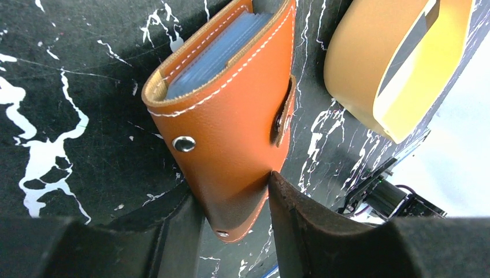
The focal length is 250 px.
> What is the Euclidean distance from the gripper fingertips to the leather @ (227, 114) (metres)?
The gap is 0.076 metres.
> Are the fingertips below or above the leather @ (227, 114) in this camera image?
The fingertips appear below the leather @ (227, 114) in the camera image.
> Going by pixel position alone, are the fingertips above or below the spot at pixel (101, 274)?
The fingertips appear above the spot at pixel (101, 274) in the picture.
